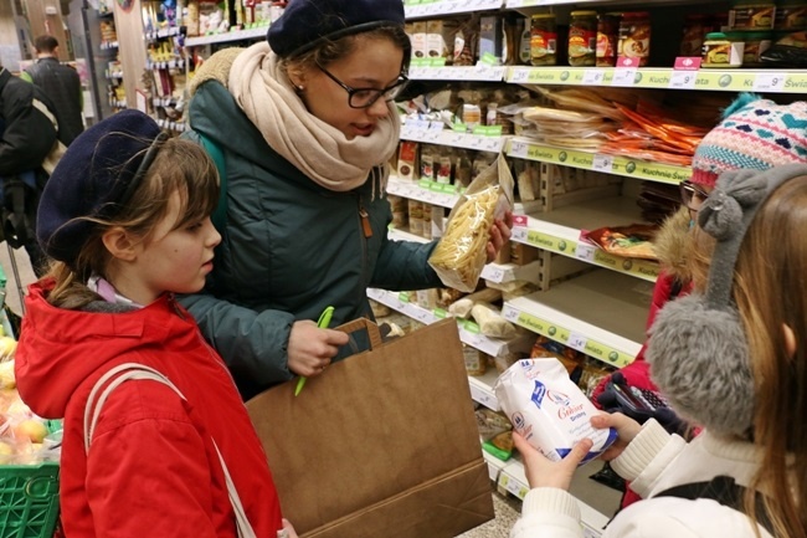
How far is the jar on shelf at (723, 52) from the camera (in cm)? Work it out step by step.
Edges: (702, 49), (744, 49)
Actual size ≈ 10.5 cm
Size in pixels = 744 - 702 = 42 px
Focal length ≈ 620 px
Distance = focal length · actual size / size in pixels = 620 · 10.5 / 42 = 155.0 cm
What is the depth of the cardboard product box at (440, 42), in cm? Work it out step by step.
Edges: (446, 20), (446, 64)
Actual size ≈ 17.5 cm
Size in pixels = 64 - 20 = 44 px
Distance = focal length · actual size / size in pixels = 620 · 17.5 / 44 = 246.6 cm
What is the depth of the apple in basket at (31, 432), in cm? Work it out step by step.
Edges: (15, 431), (47, 431)
Actual size ≈ 6.8 cm
Size in pixels = 47 - 15 = 32 px
Distance = focal length · actual size / size in pixels = 620 · 6.8 / 32 = 131.8 cm
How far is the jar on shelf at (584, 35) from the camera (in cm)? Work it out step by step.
Edges: (583, 10), (580, 66)
Actual size ≈ 17.2 cm
Size in pixels = √((583 - 580)² + (66 - 10)²) = 56 px
Distance = focal length · actual size / size in pixels = 620 · 17.2 / 56 = 190.4 cm
